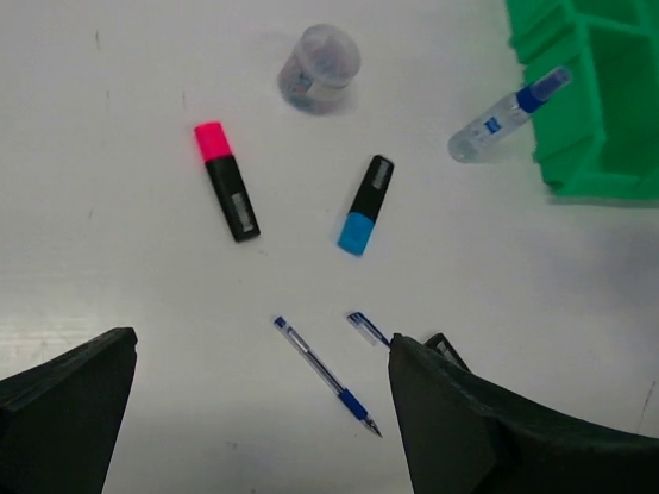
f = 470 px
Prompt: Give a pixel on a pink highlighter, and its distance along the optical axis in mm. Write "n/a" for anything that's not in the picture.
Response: (226,182), 391 millimetres

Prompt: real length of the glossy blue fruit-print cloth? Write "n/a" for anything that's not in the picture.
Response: n/a

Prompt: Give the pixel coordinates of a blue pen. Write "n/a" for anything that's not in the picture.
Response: (327,376)

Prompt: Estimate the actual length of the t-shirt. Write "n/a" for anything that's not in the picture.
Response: n/a

